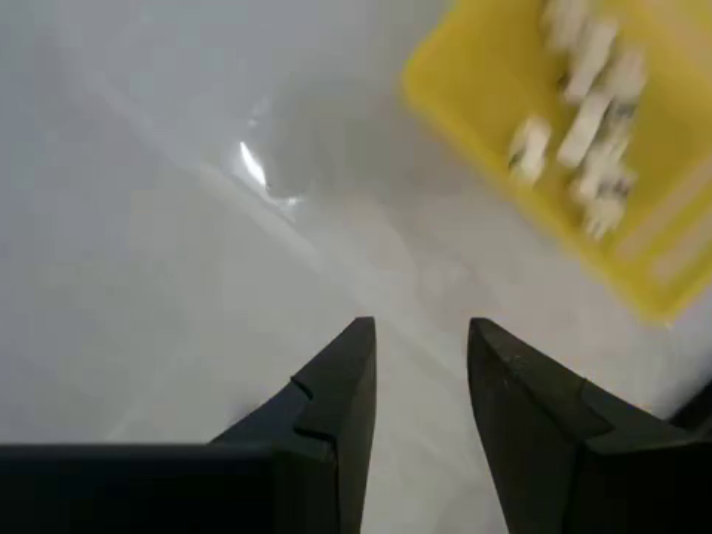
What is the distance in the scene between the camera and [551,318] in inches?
10.17

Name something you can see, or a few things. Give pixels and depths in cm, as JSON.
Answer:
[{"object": "yellow basket", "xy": [657, 163], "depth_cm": 22.7}]

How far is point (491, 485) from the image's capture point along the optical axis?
0.294 meters

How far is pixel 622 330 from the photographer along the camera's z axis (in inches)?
10.25

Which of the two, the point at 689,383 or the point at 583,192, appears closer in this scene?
the point at 583,192

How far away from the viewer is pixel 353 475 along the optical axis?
7.2 cm

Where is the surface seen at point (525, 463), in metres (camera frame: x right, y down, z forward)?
(0.027, 0.031, 0.075)

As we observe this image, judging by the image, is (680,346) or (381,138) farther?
(680,346)

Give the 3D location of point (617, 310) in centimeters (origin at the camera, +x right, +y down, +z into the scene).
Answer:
(14.5, 2.4, 25.7)

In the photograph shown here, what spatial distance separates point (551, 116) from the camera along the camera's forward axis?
222 millimetres

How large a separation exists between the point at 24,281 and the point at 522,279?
0.255 meters

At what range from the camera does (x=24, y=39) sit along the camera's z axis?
21.7 cm

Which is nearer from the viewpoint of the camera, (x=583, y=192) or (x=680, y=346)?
(x=583, y=192)

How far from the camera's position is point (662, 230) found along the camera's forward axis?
0.726 ft

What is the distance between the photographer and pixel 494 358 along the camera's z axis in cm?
8.5

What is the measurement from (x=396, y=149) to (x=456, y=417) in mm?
157

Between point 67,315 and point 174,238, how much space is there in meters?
0.072
